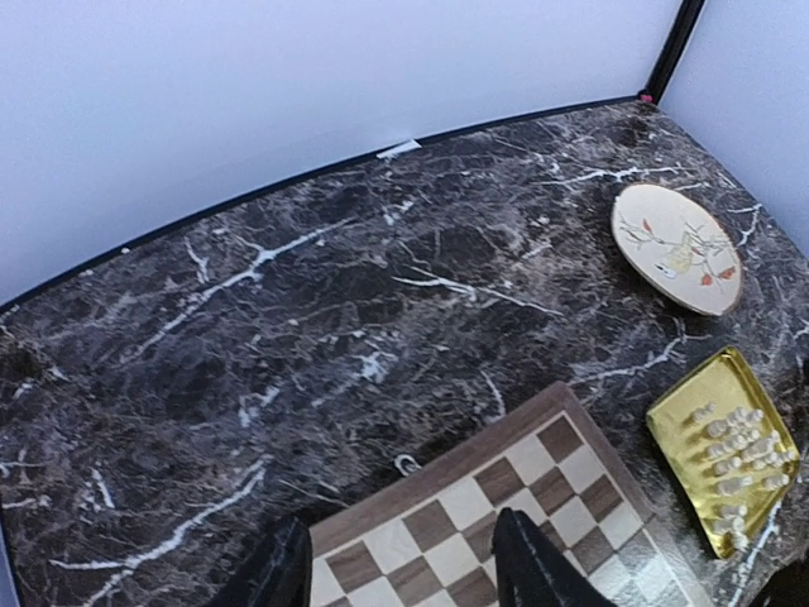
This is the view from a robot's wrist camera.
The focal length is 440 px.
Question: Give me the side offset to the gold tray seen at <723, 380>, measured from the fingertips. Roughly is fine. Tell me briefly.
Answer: About 35 cm to the right, I think.

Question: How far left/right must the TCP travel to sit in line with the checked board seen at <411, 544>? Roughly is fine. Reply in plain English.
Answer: Roughly 1 cm to the right for the checked board seen at <411, 544>.

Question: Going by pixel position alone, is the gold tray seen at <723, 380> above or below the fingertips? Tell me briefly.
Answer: In the photo, the gold tray seen at <723, 380> is above the fingertips.

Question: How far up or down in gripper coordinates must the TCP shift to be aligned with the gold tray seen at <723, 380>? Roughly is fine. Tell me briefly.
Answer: It's 14 cm down in the gripper's frame.

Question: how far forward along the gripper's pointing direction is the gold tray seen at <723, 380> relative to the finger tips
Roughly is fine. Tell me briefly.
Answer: 24 cm from the fingertips.

